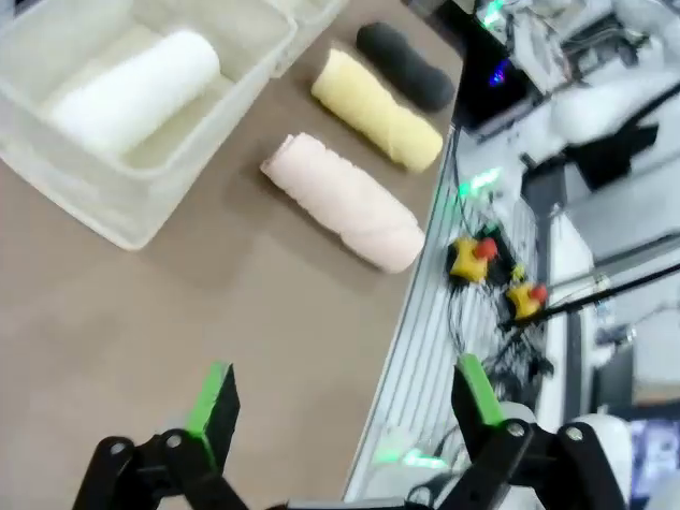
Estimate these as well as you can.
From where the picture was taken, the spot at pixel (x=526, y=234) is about 110 centimetres away.
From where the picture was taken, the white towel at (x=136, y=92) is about 32 centimetres away.
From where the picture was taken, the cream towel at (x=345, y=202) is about 44 centimetres away.
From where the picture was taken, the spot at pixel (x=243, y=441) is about 35 centimetres away.
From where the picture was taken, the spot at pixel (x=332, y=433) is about 40 centimetres away.
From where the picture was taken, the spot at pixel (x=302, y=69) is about 55 centimetres away.
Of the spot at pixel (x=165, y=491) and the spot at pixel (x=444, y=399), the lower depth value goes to the spot at pixel (x=165, y=491).
